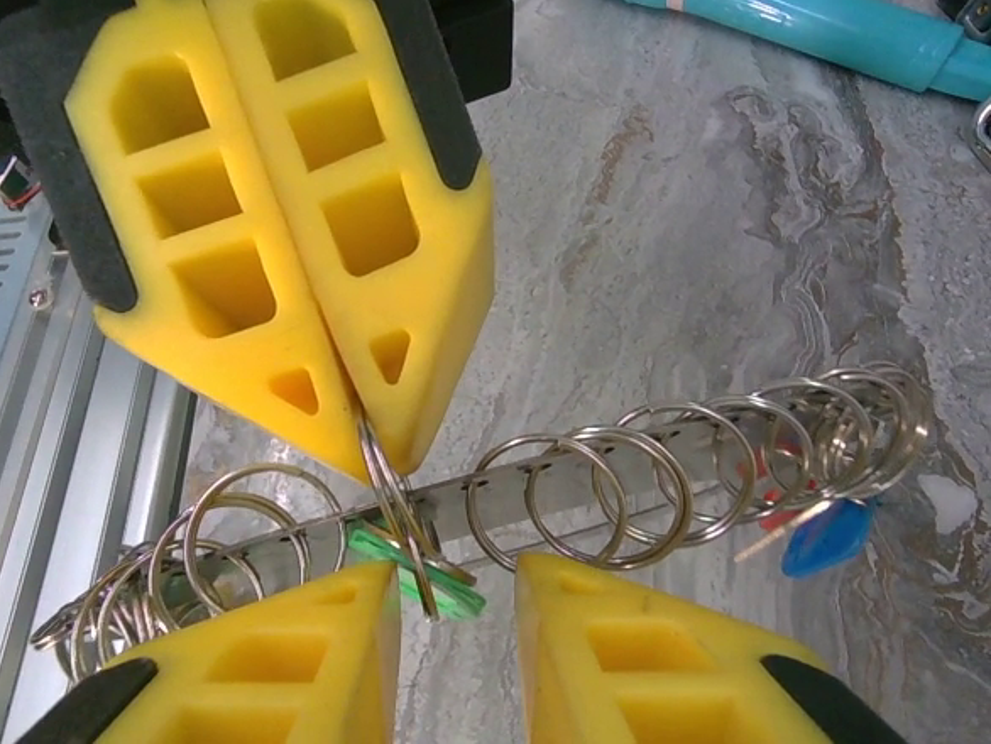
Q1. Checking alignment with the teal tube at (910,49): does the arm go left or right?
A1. Should be right.

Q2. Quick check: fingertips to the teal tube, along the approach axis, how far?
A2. The teal tube is 27.9 centimetres ahead.

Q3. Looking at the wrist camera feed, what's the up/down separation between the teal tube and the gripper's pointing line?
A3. I'd say 6.4 centimetres up.

